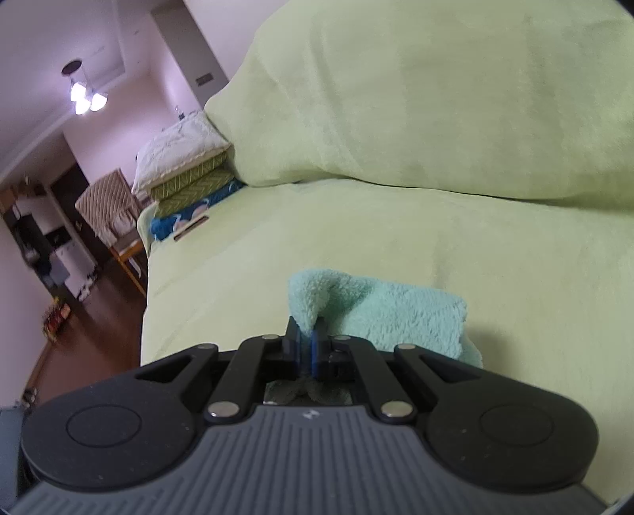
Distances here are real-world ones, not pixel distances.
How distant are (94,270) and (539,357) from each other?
572.0cm

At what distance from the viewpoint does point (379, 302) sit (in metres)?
0.143

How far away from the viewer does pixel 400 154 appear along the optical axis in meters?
0.461

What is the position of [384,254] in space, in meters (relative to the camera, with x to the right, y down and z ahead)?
(0.089, 0.004, 0.364)

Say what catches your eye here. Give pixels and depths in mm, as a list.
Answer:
- wooden floor [91, 349]: 2196 mm
- cloth [388, 315]: 138 mm

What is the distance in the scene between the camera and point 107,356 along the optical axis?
1.947 m

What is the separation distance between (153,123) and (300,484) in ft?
14.276

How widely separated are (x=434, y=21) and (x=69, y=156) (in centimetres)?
539.0

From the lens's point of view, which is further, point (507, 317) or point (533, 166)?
point (533, 166)

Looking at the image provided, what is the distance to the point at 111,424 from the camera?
0.134 feet

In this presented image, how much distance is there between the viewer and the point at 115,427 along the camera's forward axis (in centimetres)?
4.0

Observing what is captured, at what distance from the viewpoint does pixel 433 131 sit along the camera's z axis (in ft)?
1.220

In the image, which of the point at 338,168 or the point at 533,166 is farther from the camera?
the point at 338,168

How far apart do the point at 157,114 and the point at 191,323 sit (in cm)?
398.8

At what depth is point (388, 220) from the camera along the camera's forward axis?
1.425 ft

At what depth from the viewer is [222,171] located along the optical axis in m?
1.255

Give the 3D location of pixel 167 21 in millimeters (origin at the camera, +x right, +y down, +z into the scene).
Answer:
(-1371, -2171, 1903)

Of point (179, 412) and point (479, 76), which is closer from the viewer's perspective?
point (179, 412)
